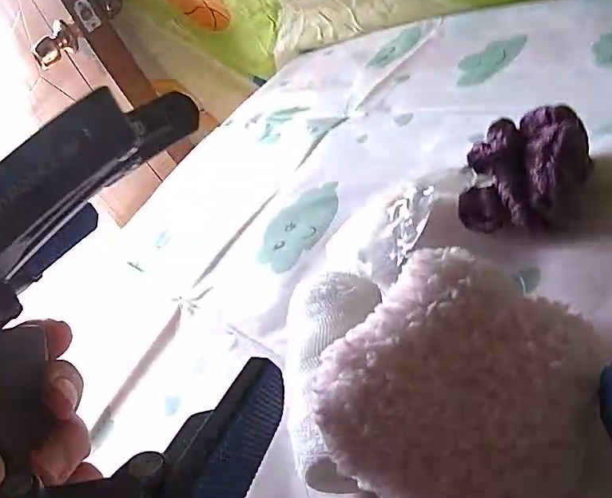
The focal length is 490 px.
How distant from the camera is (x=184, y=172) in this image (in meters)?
0.465

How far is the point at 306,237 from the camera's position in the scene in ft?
0.854

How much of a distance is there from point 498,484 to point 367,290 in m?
0.088

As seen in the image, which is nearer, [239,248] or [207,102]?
[239,248]

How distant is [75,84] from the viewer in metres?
0.796

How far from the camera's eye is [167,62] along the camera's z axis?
0.755 m

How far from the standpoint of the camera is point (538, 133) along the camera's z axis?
0.165 meters

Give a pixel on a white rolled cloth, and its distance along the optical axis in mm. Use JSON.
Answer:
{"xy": [335, 315], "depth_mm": 164}

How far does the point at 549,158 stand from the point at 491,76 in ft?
0.495

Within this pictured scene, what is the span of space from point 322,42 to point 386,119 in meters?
0.247

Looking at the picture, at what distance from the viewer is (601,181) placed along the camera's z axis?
0.171m

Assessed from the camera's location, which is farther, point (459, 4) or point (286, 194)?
point (459, 4)

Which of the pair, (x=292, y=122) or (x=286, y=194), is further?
(x=292, y=122)

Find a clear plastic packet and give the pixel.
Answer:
[403,227]

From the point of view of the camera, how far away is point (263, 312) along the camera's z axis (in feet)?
0.775

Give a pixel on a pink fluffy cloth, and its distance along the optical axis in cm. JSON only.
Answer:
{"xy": [459, 419], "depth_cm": 10.1}

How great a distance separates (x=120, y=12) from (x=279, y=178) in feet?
1.947

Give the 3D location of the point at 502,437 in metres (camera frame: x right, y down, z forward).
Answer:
(0.042, 0.043, 0.098)

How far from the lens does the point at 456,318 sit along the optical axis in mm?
110

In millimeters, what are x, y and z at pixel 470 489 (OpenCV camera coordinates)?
(34, 55, 96)

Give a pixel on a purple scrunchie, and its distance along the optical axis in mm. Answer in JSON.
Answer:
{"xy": [530, 171], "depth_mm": 159}
